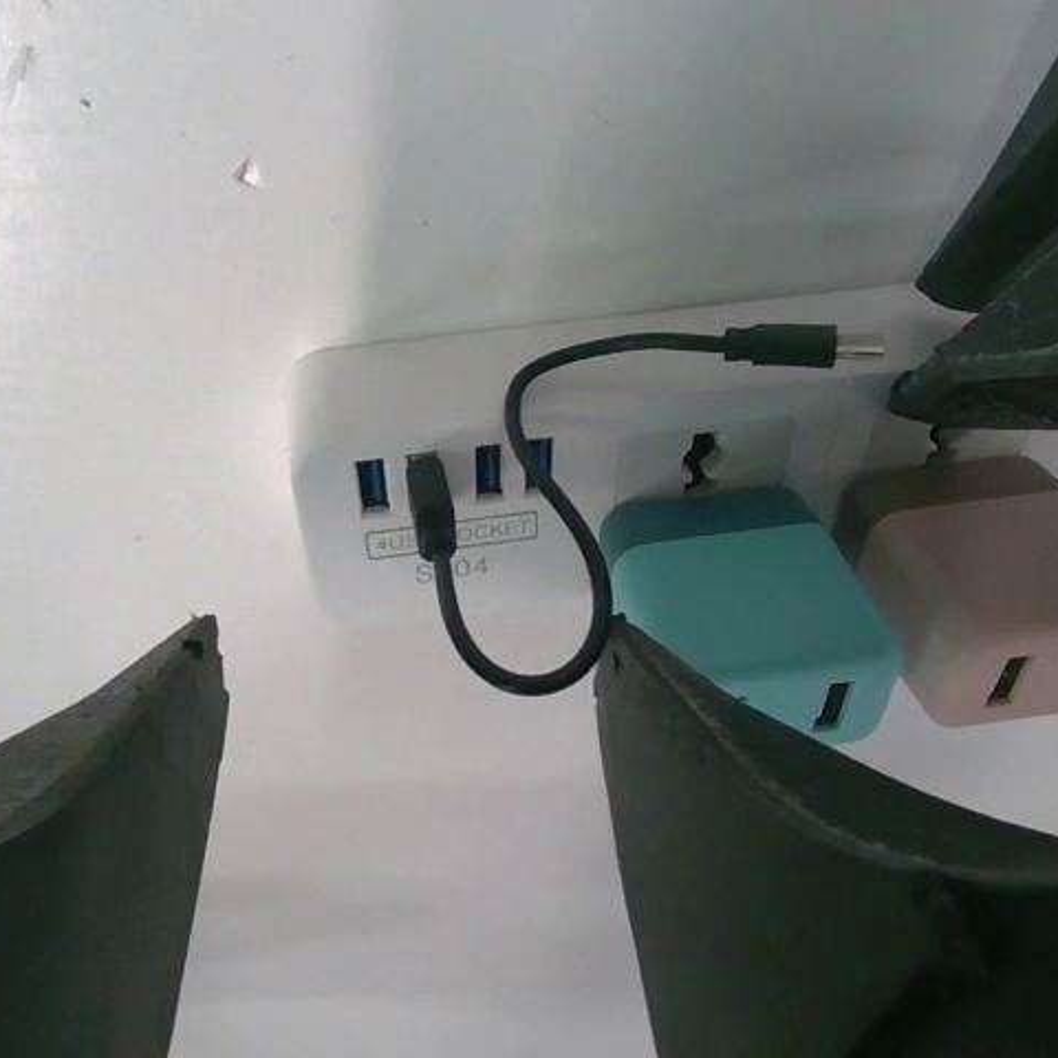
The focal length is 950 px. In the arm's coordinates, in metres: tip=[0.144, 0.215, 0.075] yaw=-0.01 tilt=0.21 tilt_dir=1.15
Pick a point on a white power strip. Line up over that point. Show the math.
White power strip: at (391, 397)
Where the gripper would land: (397, 501)
Error right in the picture ≈ 0.000 m
Error up in the picture ≈ 0.015 m
Picture right, in the arm's axes = (cos(yaw), sin(yaw)) = (cos(-0.01), sin(-0.01)) = (1.000, -0.010)
Picture up, in the arm's axes = (-sin(yaw), cos(yaw)) = (0.010, 1.000)
Move = error right · picture right + error up · picture up = 0.000 · (1.000, -0.010) + 0.015 · (0.010, 1.000) = (0.000, 0.015) m
Goal = tip + move = (0.144, 0.215) + (0.000, 0.015) = (0.144, 0.230) m
Distance to move = √(0.000² + 0.015²) = 0.015 m
Lined up already (within 0.02 m)? 0.015 < 0.02, so yes
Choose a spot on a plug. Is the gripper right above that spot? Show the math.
Plug: at (1034, 616)
Where the gripper would land: (397, 501)
Error right in the picture ≈ 0.104 m
Error up in the picture ≈ -0.002 m
Picture right, in the arm's axes = (cos(yaw), sin(yaw)) = (cos(-0.01), sin(-0.01)) = (1.000, -0.010)
Picture up, in the arm's axes = (-sin(yaw), cos(yaw)) = (0.010, 1.000)
Move = error right · picture right + error up · picture up = 0.104 · (1.000, -0.010) + (-0.002) · (0.010, 1.000) = (0.104, -0.003) m
Goal = tip + move = (0.144, 0.215) + (0.104, -0.003) = (0.248, 0.212) m
Distance to move = √(0.104² + (-0.003)²) = 0.104 m
Lined up (within 0.02 m)? 0.104 ≥ 0.02, so no
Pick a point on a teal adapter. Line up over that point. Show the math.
Teal adapter: at (728, 571)
Where the gripper would land: (397, 501)
Error right in the picture ≈ 0.057 m
Error up in the picture ≈ -0.003 m
Picture right, in the arm's axes = (cos(yaw), sin(yaw)) = (cos(-0.01), sin(-0.01)) = (1.000, -0.010)
Picture up, in the arm's axes = (-sin(yaw), cos(yaw)) = (0.010, 1.000)
Move = error right · picture right + error up · picture up = 0.057 · (1.000, -0.010) + (-0.003) · (0.010, 1.000) = (0.057, -0.004) m
Goal = tip + move = (0.144, 0.215) + (0.057, -0.004) = (0.201, 0.211) m
Distance to move = √(0.057² + (-0.004)²) = 0.057 m
Lined up already (within 0.02 m)? 0.057 ≥ 0.02, so no
